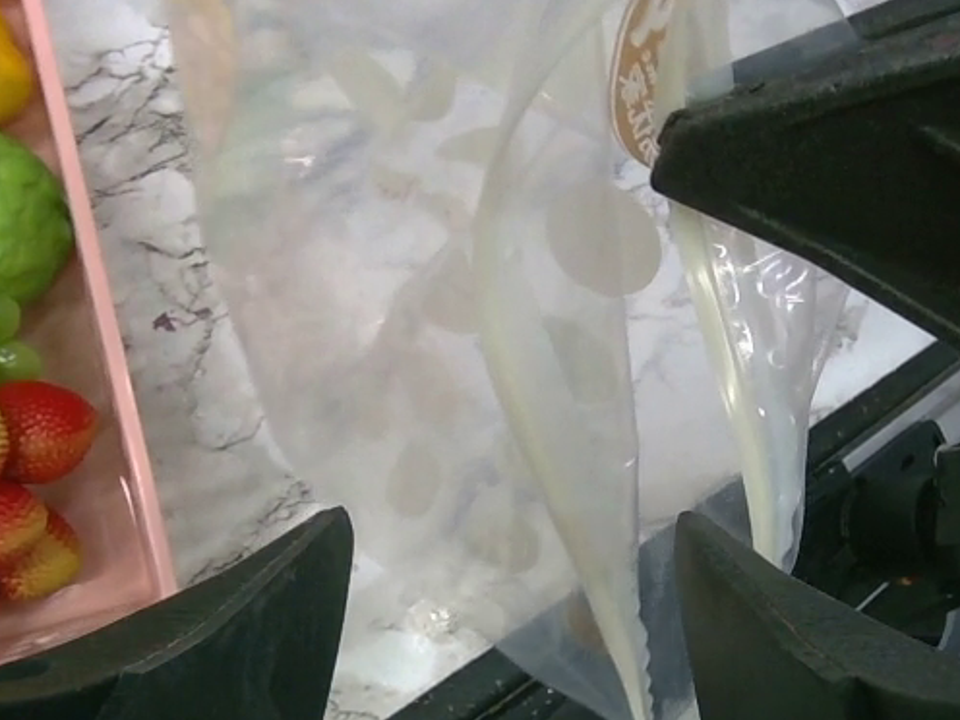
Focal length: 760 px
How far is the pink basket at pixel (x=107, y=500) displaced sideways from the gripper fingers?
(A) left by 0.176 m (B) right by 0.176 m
A
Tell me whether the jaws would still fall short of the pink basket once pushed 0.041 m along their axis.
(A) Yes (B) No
A
